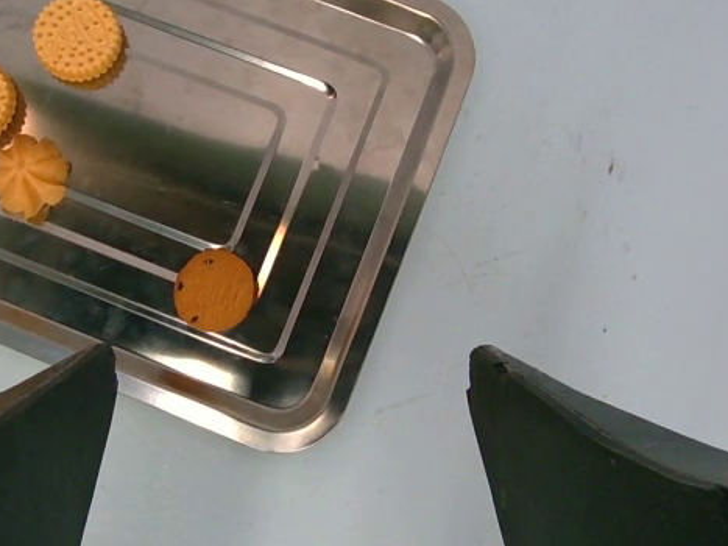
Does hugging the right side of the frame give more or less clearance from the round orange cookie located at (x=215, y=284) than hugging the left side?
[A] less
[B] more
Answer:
[B] more
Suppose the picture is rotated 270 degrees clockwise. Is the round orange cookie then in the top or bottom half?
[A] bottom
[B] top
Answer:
[A] bottom
